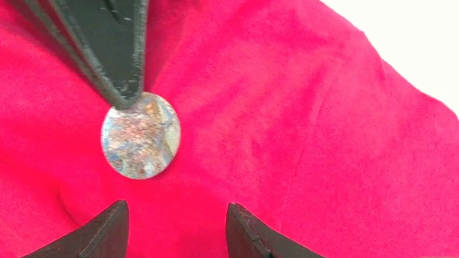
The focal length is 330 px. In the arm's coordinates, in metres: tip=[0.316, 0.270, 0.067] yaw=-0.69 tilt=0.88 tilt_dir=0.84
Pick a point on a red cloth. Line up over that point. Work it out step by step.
Red cloth: pixel (317, 142)
Spot straight below the gripper: (173, 201)
Offset right in the picture ≈ 0.091 m
Offset up in the picture ≈ 0.037 m
Picture right, in the arm's axes = (cos(yaw), sin(yaw)) = (cos(-0.69), sin(-0.69)) = (0.771, -0.637)
Picture up, in the arm's axes = (-sin(yaw), cos(yaw)) = (0.637, 0.771)
Move = offset right × picture right + offset up × picture up = 0.091 × (0.771, -0.637) + 0.037 × (0.637, 0.771) = (0.094, -0.029) m
Target = tip + move = (0.316, 0.270) + (0.094, -0.029) = (0.410, 0.241) m
Length of the move = √(0.094² + (-0.029)²) = 0.098 m
Lined up already (within 0.02 m)? 0.098 ≥ 0.02, so no
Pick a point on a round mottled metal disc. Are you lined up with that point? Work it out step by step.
Round mottled metal disc: pixel (141, 136)
Spot straight below the gripper: (173, 201)
Offset right in the picture ≈ -0.018 m
Offset up in the picture ≈ 0.036 m
Picture right, in the arm's axes = (cos(yaw), sin(yaw)) = (cos(-0.69), sin(-0.69)) = (0.771, -0.637)
Picture up, in the arm's axes = (-sin(yaw), cos(yaw)) = (0.637, 0.771)
Move = offset right × picture right + offset up × picture up = -0.018 × (0.771, -0.637) + 0.036 × (0.637, 0.771) = (0.009, 0.039) m
Target = tip + move = (0.316, 0.270) + (0.009, 0.039) = (0.325, 0.309) m
Length of the move = √(0.009² + 0.039²) = 0.040 m
Lined up (within 0.02 m)? 0.040 ≥ 0.02, so no
